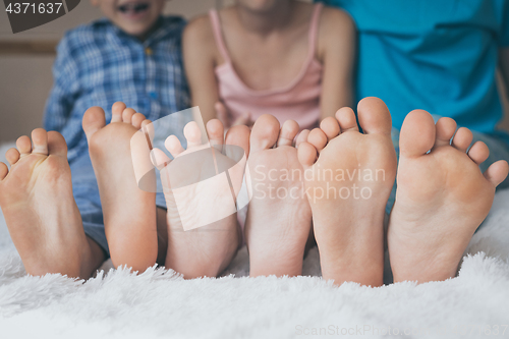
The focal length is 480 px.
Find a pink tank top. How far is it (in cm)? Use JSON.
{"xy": [273, 99], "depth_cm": 102.1}
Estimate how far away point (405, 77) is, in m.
1.000
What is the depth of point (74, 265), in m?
0.655
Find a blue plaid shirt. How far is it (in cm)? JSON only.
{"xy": [115, 76], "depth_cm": 103.0}
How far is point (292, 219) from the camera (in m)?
0.673
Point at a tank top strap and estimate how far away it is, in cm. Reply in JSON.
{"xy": [315, 29], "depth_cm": 100.9}
